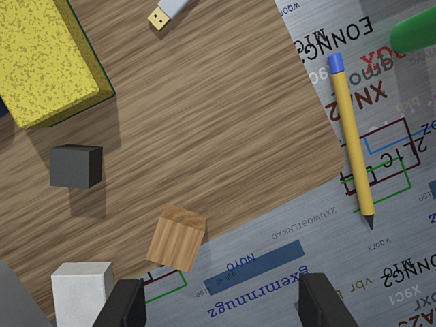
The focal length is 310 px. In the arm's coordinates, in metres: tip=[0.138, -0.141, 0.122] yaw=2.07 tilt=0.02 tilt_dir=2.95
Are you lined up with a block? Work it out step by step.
Block: at (177, 237)
Going straight down, the gripper lands at: (217, 211)
Offset right in the image ≈ -0.029 m
Offset up in the image ≈ -0.008 m
Image right, in the arm's axes = (cos(yaw), sin(yaw)) = (cos(2.07), sin(2.07)) = (-0.479, 0.878)
Image up, in the arm's axes = (-sin(yaw), cos(yaw)) = (-0.878, -0.479)
Move = offset right · image right + offset up · image up = -0.029 · (-0.479, 0.878) + (-0.008) · (-0.878, -0.479) = (0.021, -0.022) m
New position = tip + move = (0.138, -0.141) + (0.021, -0.022) = (0.159, -0.163) m
Length of the move = √(0.021² + (-0.022)²) = 0.030 m
Lined up (within 0.02 m)? 0.030 ≥ 0.02, so no
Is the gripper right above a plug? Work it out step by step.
Plug: at (166, 12)
Going straight down, the gripper lands at: (217, 211)
Offset right in the image ≈ -0.032 m
Offset up in the image ≈ 0.153 m
Image right, in the arm's axes = (cos(yaw), sin(yaw)) = (cos(2.07), sin(2.07)) = (-0.479, 0.878)
Image up, in the arm's axes = (-sin(yaw), cos(yaw)) = (-0.878, -0.479)
Move = offset right · image right + offset up · image up = -0.032 · (-0.479, 0.878) + 0.153 · (-0.878, -0.479) = (-0.119, -0.101) m
New position = tip + move = (0.138, -0.141) + (-0.119, -0.101) = (0.019, -0.242) m
Length of the move = √((-0.119)² + (-0.101)²) = 0.156 m
Lined up (within 0.02 m)? 0.156 ≥ 0.02, so no
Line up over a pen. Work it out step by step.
Pen: at (351, 136)
Going straight down, the gripper lands at: (217, 211)
Offset right in the image ≈ 0.105 m
Offset up in the image ≈ 0.059 m
Image right, in the arm's axes = (cos(yaw), sin(yaw)) = (cos(2.07), sin(2.07)) = (-0.479, 0.878)
Image up, in the arm's axes = (-sin(yaw), cos(yaw)) = (-0.878, -0.479)
Move = offset right · image right + offset up · image up = 0.105 · (-0.479, 0.878) + 0.059 · (-0.878, -0.479) = (-0.102, 0.064) m
New position = tip + move = (0.138, -0.141) + (-0.102, 0.064) = (0.036, -0.077) m
Length of the move = √((-0.102)² + 0.064²) = 0.120 m
Lined up before moving (within 0.02 m)? 0.120 ≥ 0.02, so no
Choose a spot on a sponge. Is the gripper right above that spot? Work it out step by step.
Sponge: at (47, 63)
Going straight down, the gripper lands at: (217, 211)
Offset right in the image ≈ -0.105 m
Offset up in the image ≈ 0.114 m
Image right, in the arm's axes = (cos(yaw), sin(yaw)) = (cos(2.07), sin(2.07)) = (-0.479, 0.878)
Image up, in the arm's axes = (-sin(yaw), cos(yaw)) = (-0.878, -0.479)
Move = offset right · image right + offset up · image up = -0.105 · (-0.479, 0.878) + 0.114 · (-0.878, -0.479) = (-0.050, -0.147) m
New position = tip + move = (0.138, -0.141) + (-0.050, -0.147) = (0.088, -0.288) m
Length of the move = √((-0.050)² + (-0.147)²) = 0.155 m
Lined up (within 0.02 m)? 0.155 ≥ 0.02, so no
